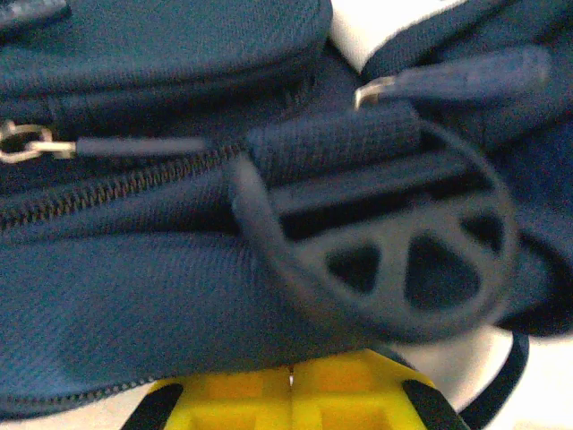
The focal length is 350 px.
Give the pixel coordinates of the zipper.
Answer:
(116, 187)

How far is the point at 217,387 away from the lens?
0.063 metres

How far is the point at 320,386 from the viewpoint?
6.4cm

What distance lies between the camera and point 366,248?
5.1 centimetres

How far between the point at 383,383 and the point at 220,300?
0.034 meters

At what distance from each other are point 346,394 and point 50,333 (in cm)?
4.9

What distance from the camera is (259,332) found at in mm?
55

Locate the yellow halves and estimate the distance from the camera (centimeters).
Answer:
(291, 391), 6.2 centimeters

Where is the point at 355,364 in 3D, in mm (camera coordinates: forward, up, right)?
(72, -31, 14)

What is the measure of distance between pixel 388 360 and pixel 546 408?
0.172m

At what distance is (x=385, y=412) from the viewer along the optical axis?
0.058 meters

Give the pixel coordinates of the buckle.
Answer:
[403, 260]

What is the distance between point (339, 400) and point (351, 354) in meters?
0.016

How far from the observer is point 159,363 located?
0.055m

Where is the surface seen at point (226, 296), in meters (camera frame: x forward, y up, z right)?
(0.055, -0.013, -0.010)

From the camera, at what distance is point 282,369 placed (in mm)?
68

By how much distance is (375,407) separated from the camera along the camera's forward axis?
0.058 m
